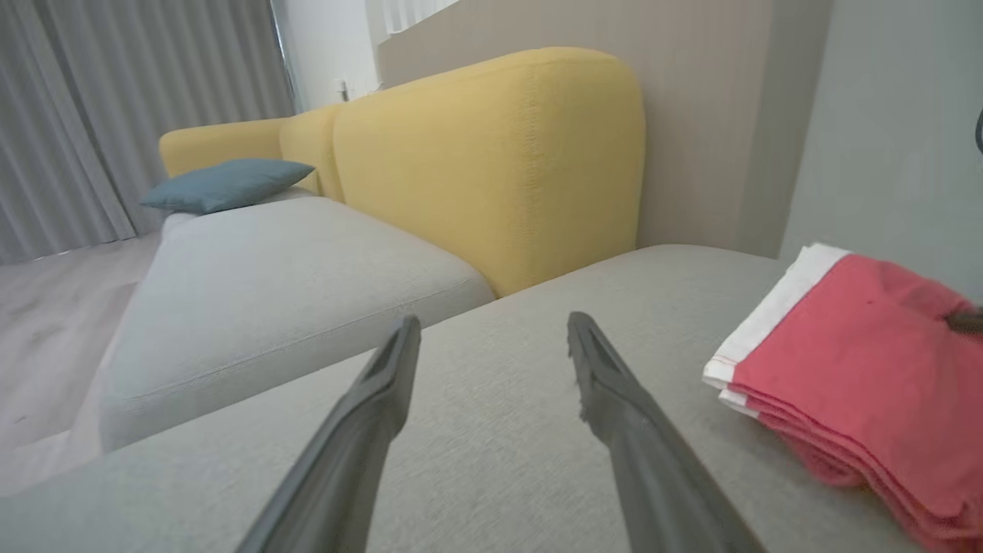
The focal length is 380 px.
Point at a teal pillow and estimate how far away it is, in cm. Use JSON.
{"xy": [230, 185], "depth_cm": 134.9}
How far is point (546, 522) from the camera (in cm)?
19.8
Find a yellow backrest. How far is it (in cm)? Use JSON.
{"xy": [489, 154], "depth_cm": 62.0}
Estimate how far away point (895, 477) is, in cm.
16.2
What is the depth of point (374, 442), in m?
0.074
